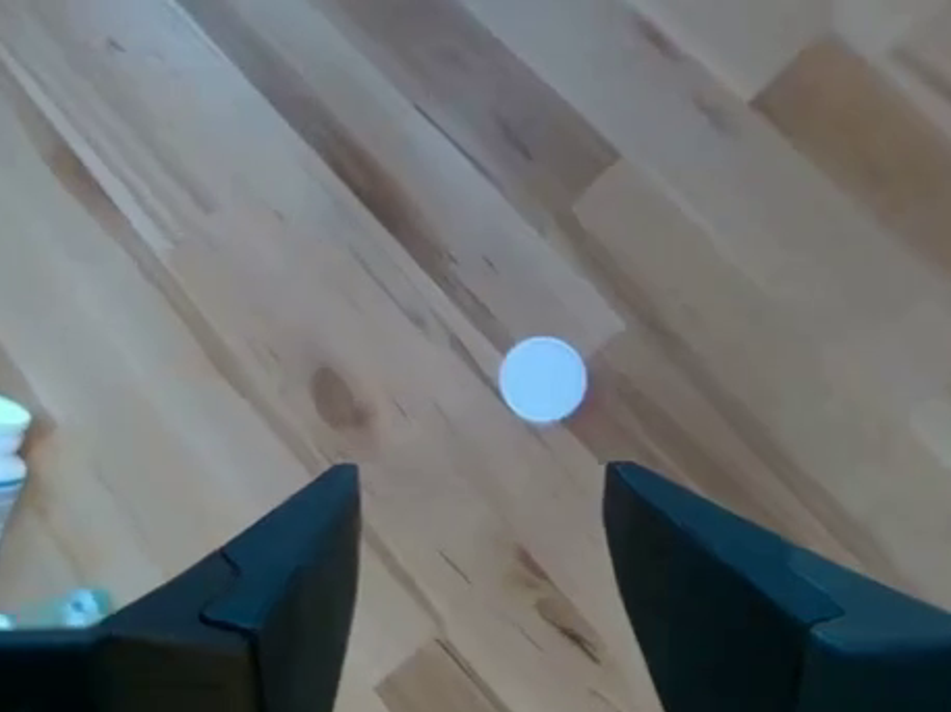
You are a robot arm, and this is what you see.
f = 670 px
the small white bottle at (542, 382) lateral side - Right.
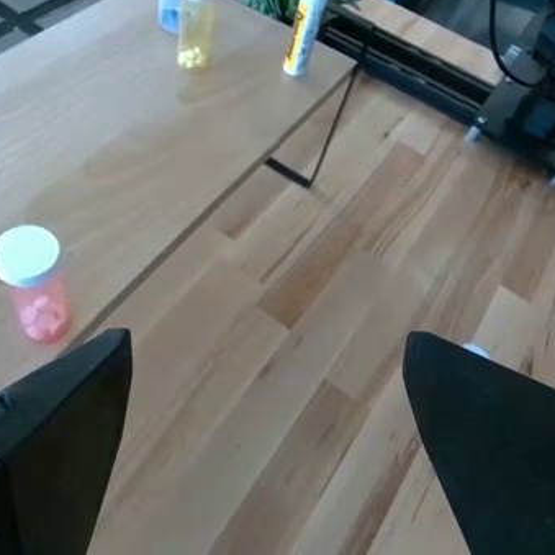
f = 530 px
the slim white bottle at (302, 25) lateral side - Right.
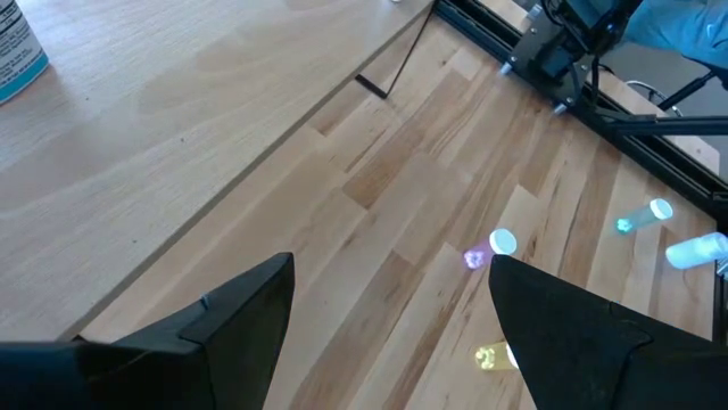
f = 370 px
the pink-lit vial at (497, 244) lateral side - Right.
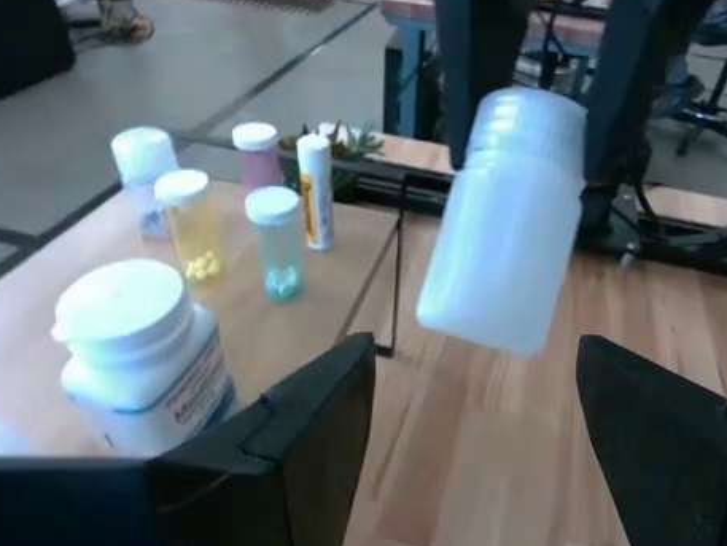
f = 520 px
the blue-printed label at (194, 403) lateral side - Left.
